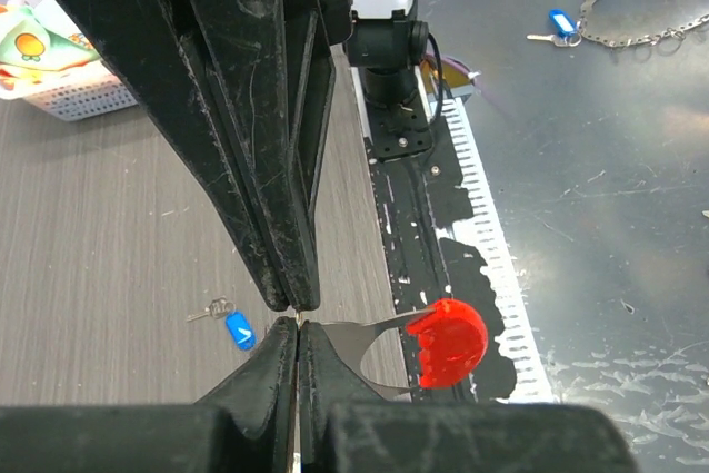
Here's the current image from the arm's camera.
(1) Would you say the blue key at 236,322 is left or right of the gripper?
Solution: left
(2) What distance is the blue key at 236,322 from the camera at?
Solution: 543mm
